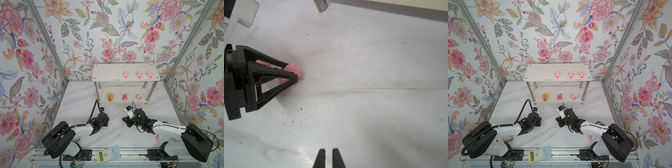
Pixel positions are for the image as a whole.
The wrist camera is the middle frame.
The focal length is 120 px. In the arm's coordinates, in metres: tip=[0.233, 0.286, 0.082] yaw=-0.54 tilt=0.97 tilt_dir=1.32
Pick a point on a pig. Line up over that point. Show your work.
Pig: pixel (293, 67)
Where the gripper would land: (347, 151)
Gap right in the picture: about -0.088 m
Gap up in the picture: about 0.133 m
Picture right, in the arm's axes = (cos(yaw), sin(yaw)) = (cos(-0.54), sin(-0.54)) = (0.858, -0.514)
Picture up, in the arm's axes = (-sin(yaw), cos(yaw)) = (0.514, 0.858)
Move = gap right * picture right + gap up * picture up = -0.088 * (0.858, -0.514) + 0.133 * (0.514, 0.858) = (-0.007, 0.159) m
Target = tip + move = (0.233, 0.286) + (-0.007, 0.159) = (0.226, 0.445) m
Distance to move = sqrt((-0.007)^2 + 0.159^2) = 0.159 m
Lined up before the move (within 0.02 m)? 0.159 >= 0.02, so no
